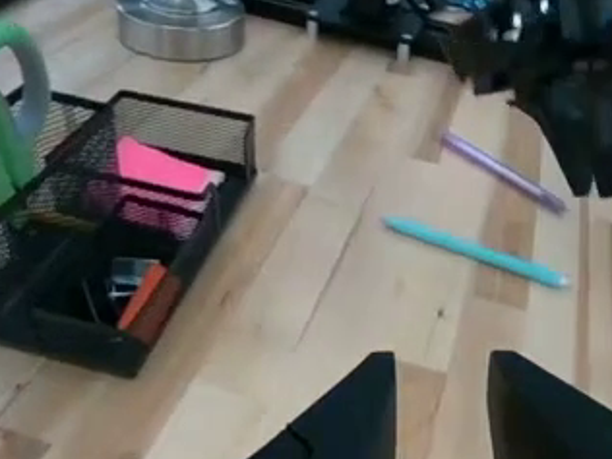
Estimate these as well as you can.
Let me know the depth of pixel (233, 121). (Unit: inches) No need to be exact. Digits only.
19
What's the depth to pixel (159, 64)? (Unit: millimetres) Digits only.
639
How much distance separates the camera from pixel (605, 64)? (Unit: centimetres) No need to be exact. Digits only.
33
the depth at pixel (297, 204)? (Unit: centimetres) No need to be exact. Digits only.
48
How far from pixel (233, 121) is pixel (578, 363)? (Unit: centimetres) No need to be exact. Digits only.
29
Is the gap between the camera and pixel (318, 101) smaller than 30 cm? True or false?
False
